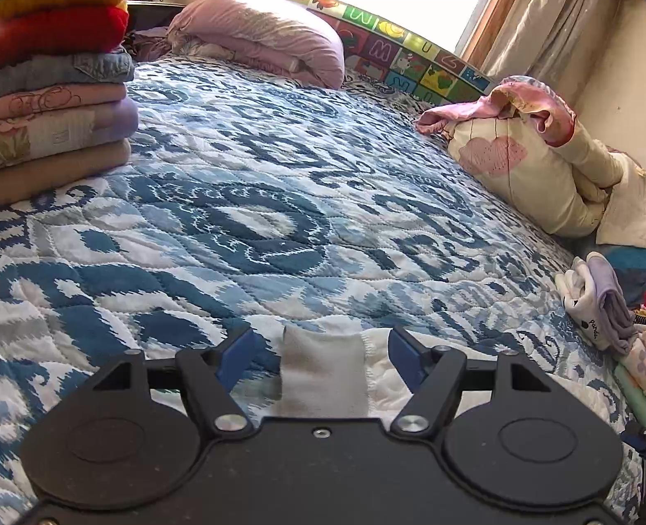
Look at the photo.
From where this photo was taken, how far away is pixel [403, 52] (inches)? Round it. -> Around 49 inches.
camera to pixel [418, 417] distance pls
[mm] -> Around 62 millimeters.
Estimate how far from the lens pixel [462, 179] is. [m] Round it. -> I'd estimate 0.75 meters.
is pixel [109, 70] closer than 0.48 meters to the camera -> Yes.
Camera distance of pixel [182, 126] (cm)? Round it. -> Its depth is about 39 centimeters.
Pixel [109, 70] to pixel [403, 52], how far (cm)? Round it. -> They're about 151 centimeters apart.
